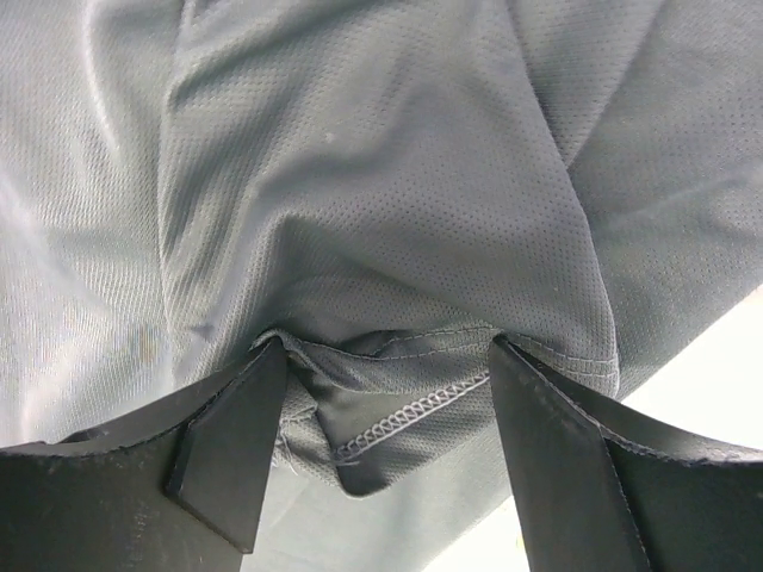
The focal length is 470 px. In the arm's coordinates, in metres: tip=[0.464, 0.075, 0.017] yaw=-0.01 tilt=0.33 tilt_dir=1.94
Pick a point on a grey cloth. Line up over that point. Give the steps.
Grey cloth: at (383, 185)
Where the gripper would land: (386, 349)
Error right in the image ≈ 0.000 m
Error up in the image ≈ 0.058 m
Image right, in the arm's axes = (cos(yaw), sin(yaw)) = (cos(-0.01), sin(-0.01)) = (1.000, -0.010)
Image up, in the arm's axes = (-sin(yaw), cos(yaw)) = (0.010, 1.000)
Move = error right · image right + error up · image up = 0.000 · (1.000, -0.010) + 0.058 · (0.010, 1.000) = (0.001, 0.058) m
Target = tip + move = (0.464, 0.075) + (0.001, 0.058) = (0.465, 0.133) m
Length of the move = √(0.001² + 0.058²) = 0.058 m
Already lined up (within 0.02 m)? 0.058 ≥ 0.02, so no
